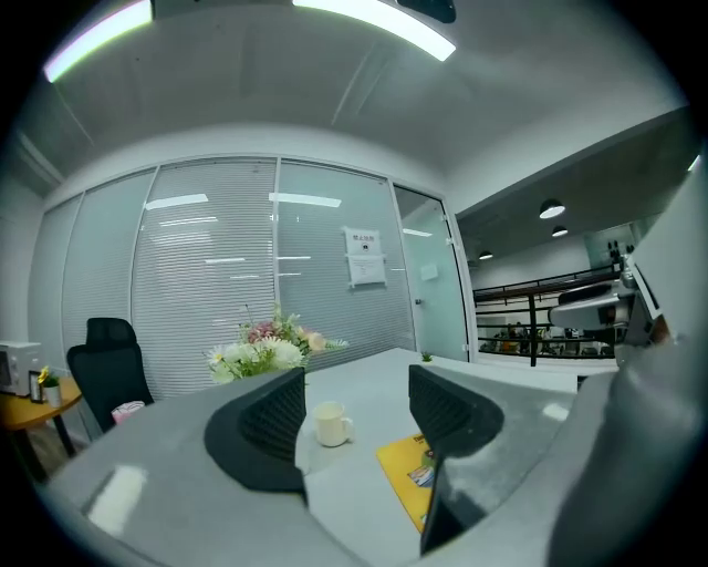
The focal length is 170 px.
deeper object, the surface at (385, 176) vs the surface at (220, 366) = the surface at (385, 176)
deeper object, the surface at (429, 282) vs the surface at (232, 358) = the surface at (429, 282)
deeper object, the surface at (239, 368) vs the surface at (314, 284) = the surface at (314, 284)
range to the surface at (443, 240) = 2.025 m
direct distance the surface at (429, 282)–the surface at (443, 240) = 0.620 m
